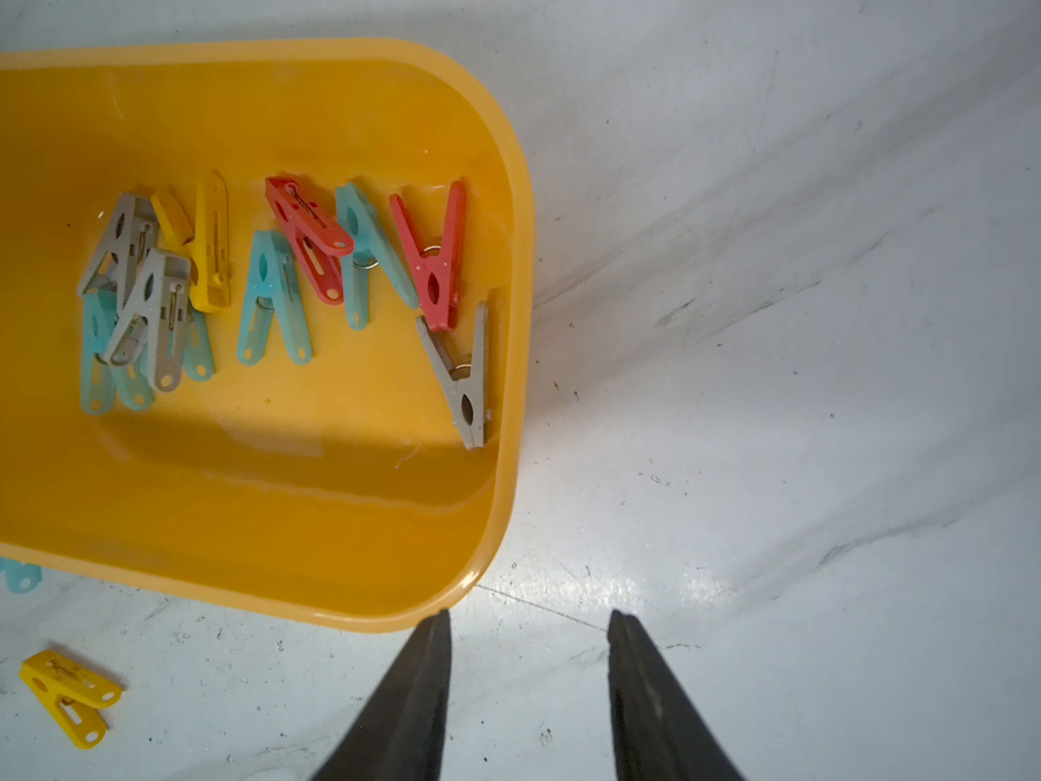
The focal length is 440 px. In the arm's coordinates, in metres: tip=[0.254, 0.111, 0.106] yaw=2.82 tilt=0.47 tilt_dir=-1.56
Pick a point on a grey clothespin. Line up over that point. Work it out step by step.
Grey clothespin: pixel (152, 323)
Spot straight below the gripper: (570, 512)
Offset right in the picture ≈ -0.180 m
Offset up in the picture ≈ 0.074 m
Picture right, in the arm's axes = (cos(yaw), sin(yaw)) = (cos(2.82), sin(2.82)) = (-0.949, 0.316)
Picture up, in the arm's axes = (-sin(yaw), cos(yaw)) = (-0.316, -0.949)
Move = offset right × picture right + offset up × picture up = -0.180 × (-0.949, 0.316) + 0.074 × (-0.316, -0.949) = (0.147, -0.127) m
Goal = tip + move = (0.254, 0.111) + (0.147, -0.127) = (0.401, -0.016) m
Length of the move = √(0.147² + (-0.127)²) = 0.194 m
Lined up before the move (within 0.02 m)? 0.194 ≥ 0.02, so no
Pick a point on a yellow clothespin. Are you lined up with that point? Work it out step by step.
Yellow clothespin: pixel (74, 692)
Spot straight below the gripper: (570, 512)
Offset right in the picture ≈ -0.261 m
Offset up in the picture ≈ -0.103 m
Picture right, in the arm's axes = (cos(yaw), sin(yaw)) = (cos(2.82), sin(2.82)) = (-0.949, 0.316)
Picture up, in the arm's axes = (-sin(yaw), cos(yaw)) = (-0.316, -0.949)
Move = offset right × picture right + offset up × picture up = -0.261 × (-0.949, 0.316) + (-0.103) × (-0.316, -0.949) = (0.280, 0.015) m
Goal = tip + move = (0.254, 0.111) + (0.280, 0.015) = (0.534, 0.126) m
Length of the move = √(0.280² + 0.015²) = 0.280 m
Lined up (within 0.02 m)? 0.280 ≥ 0.02, so no
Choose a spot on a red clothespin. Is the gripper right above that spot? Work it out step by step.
Red clothespin: pixel (317, 237)
Spot straight below the gripper: (570, 512)
Offset right in the picture ≈ -0.104 m
Offset up in the picture ≈ 0.108 m
Picture right, in the arm's axes = (cos(yaw), sin(yaw)) = (cos(2.82), sin(2.82)) = (-0.949, 0.316)
Picture up, in the arm's axes = (-sin(yaw), cos(yaw)) = (-0.316, -0.949)
Move = offset right × picture right + offset up × picture up = -0.104 × (-0.949, 0.316) + 0.108 × (-0.316, -0.949) = (0.065, -0.135) m
Goal = tip + move = (0.254, 0.111) + (0.065, -0.135) = (0.319, -0.024) m
Length of the move = √(0.065² + (-0.135)²) = 0.150 m
Lined up (within 0.02 m)? 0.150 ≥ 0.02, so no
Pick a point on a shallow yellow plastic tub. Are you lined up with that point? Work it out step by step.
Shallow yellow plastic tub: pixel (295, 494)
Spot straight below the gripper: (570, 512)
Offset right in the picture ≈ -0.128 m
Offset up in the picture ≈ 0.002 m
Picture right, in the arm's axes = (cos(yaw), sin(yaw)) = (cos(2.82), sin(2.82)) = (-0.949, 0.316)
Picture up, in the arm's axes = (-sin(yaw), cos(yaw)) = (-0.316, -0.949)
Move = offset right × picture right + offset up × picture up = -0.128 × (-0.949, 0.316) + 0.002 × (-0.316, -0.949) = (0.121, -0.042) m
Goal = tip + move = (0.254, 0.111) + (0.121, -0.042) = (0.375, 0.069) m
Length of the move = √(0.121² + (-0.042)²) = 0.128 m
Lined up (within 0.02 m)? 0.128 ≥ 0.02, so no
